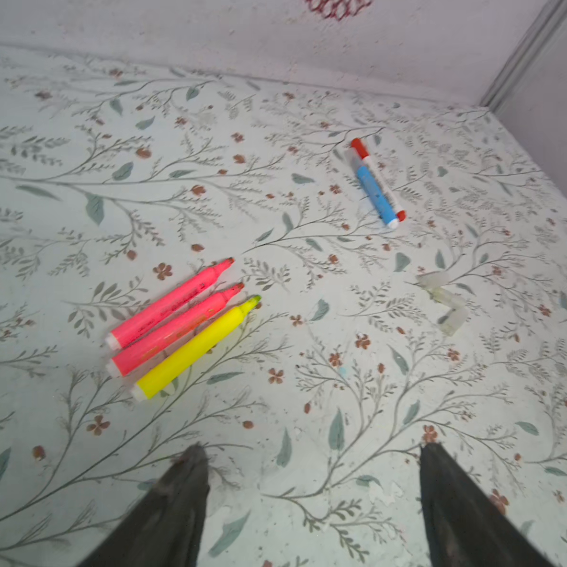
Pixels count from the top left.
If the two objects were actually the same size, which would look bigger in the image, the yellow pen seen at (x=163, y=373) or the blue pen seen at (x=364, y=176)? The yellow pen.
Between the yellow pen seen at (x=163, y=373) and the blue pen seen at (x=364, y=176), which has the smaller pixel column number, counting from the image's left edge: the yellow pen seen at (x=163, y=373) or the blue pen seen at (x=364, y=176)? The yellow pen.
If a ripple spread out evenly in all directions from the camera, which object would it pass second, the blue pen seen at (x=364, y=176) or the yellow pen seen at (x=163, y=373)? The blue pen.
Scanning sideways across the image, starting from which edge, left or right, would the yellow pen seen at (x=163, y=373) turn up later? Right.
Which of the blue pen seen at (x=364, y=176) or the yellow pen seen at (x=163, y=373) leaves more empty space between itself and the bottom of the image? The blue pen.
